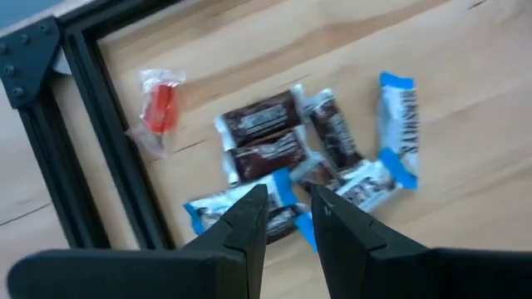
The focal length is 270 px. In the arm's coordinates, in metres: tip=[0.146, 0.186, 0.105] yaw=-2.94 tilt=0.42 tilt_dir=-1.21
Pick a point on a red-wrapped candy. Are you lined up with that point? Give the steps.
Red-wrapped candy: at (158, 108)
Where the gripper would land: (290, 184)
Offset right in the picture ≈ -0.115 m
Offset up in the picture ≈ 0.065 m
Picture right, in the arm's axes = (cos(yaw), sin(yaw)) = (cos(-2.94), sin(-2.94)) = (-0.980, -0.200)
Picture up, in the arm's axes = (-sin(yaw), cos(yaw)) = (0.200, -0.980)
Move = offset right * picture right + offset up * picture up = -0.115 * (-0.980, -0.200) + 0.065 * (0.200, -0.980) = (0.126, -0.041) m
New position = tip + move = (0.146, 0.186) + (0.126, -0.041) = (0.272, 0.145) m
Length of the move = sqrt(0.126^2 + (-0.041)^2) = 0.133 m
Lined up (within 0.02 m)? 0.133 >= 0.02, so no
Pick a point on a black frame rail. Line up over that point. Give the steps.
Black frame rail: at (99, 132)
Where the gripper would land: (290, 184)
Offset right in the picture ≈ -0.159 m
Offset up in the picture ≈ 0.043 m
Picture right, in the arm's axes = (cos(yaw), sin(yaw)) = (cos(-2.94), sin(-2.94)) = (-0.980, -0.200)
Picture up, in the arm's axes = (-sin(yaw), cos(yaw)) = (0.200, -0.980)
Move = offset right * picture right + offset up * picture up = -0.159 * (-0.980, -0.200) + 0.043 * (0.200, -0.980) = (0.164, -0.010) m
New position = tip + move = (0.146, 0.186) + (0.164, -0.010) = (0.310, 0.176) m
Length of the move = sqrt(0.164^2 + (-0.010)^2) = 0.164 m
Lined up before the move (within 0.02 m)? 0.164 >= 0.02, so no
